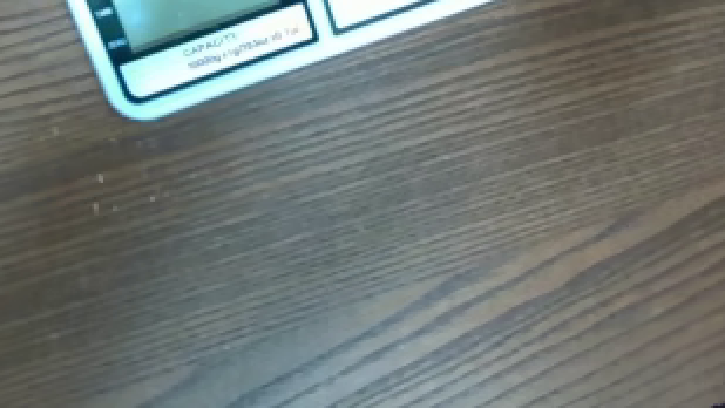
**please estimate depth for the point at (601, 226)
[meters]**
0.31 m

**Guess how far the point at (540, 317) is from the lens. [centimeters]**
32 cm

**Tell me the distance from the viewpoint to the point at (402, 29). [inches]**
11 in

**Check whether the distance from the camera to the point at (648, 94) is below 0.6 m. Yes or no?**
yes

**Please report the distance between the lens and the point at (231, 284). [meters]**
0.29 m

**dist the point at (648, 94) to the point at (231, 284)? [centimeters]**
18 cm

